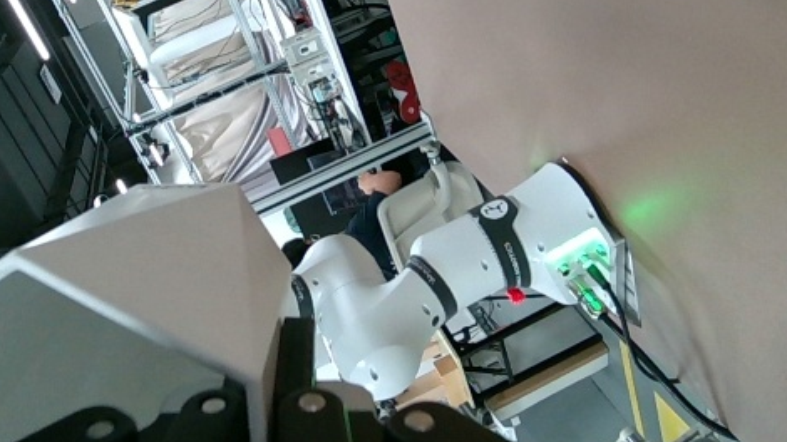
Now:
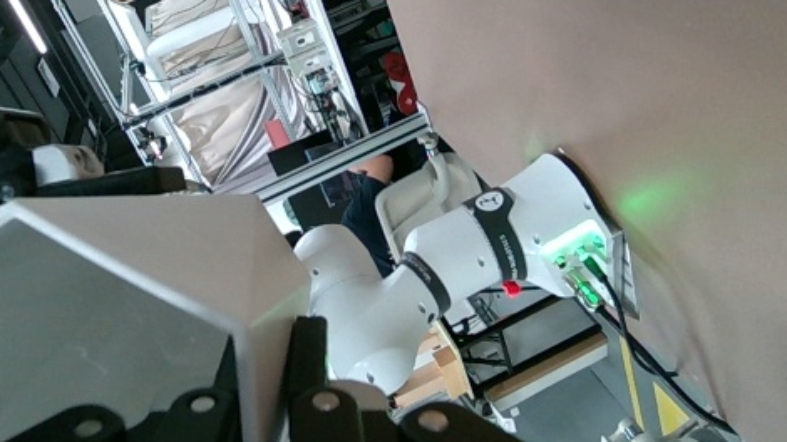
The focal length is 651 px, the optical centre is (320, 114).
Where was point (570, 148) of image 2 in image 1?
[573, 157]
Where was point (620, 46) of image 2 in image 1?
[623, 58]
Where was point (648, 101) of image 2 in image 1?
[651, 112]
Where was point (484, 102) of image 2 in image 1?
[488, 112]
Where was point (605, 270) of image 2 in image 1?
[608, 278]
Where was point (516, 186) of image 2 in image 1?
[520, 195]
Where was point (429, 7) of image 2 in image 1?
[434, 18]
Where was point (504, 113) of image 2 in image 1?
[508, 122]
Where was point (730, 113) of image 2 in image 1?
[731, 124]
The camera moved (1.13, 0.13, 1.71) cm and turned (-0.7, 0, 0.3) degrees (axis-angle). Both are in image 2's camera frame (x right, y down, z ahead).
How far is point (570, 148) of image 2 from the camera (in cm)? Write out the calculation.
Match in image 1: (573, 157)
Lens distortion: small
With the camera's turn undone = (573, 157) rotated by (0.7, 0, -0.3) degrees = (573, 148)
Parallax in x = 573 - 570 = 3 px, too small to triangulate
Depth by eye ≈ 87.9 cm
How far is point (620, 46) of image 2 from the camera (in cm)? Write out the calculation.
Match in image 1: (623, 58)
Lens distortion: small
With the camera's turn undone = (623, 58) rotated by (0.7, 0, -0.3) degrees = (623, 48)
Parallax in x = 623 - 620 = 3 px, too small to triangulate
Depth by eye ≈ 65.0 cm
